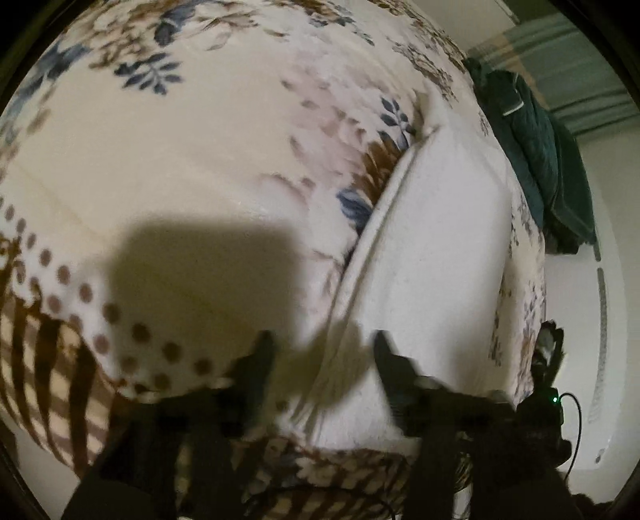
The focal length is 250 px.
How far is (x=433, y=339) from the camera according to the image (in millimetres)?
196

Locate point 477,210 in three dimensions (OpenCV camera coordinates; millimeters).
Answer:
(191, -77, 243)

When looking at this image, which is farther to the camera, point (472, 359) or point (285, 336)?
point (472, 359)

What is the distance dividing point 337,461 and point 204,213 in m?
0.193

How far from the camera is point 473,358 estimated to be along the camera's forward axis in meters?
0.235

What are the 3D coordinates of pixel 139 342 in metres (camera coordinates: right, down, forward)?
(-0.090, 0.034, 0.094)

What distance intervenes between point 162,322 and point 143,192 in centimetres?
7.0

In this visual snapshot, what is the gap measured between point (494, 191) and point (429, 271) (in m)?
0.226

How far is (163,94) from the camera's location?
10.6 cm

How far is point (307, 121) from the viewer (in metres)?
0.166

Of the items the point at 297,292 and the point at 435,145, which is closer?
the point at 297,292

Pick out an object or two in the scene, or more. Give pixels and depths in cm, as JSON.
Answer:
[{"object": "folded white cloth", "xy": [432, 240], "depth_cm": 20.2}]

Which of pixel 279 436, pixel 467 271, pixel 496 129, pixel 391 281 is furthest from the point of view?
pixel 496 129

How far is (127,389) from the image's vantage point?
0.282 ft

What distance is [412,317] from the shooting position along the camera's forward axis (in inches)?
7.25

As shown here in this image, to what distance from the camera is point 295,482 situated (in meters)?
0.127

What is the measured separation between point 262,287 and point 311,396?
7.6 centimetres

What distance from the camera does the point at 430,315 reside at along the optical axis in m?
0.196
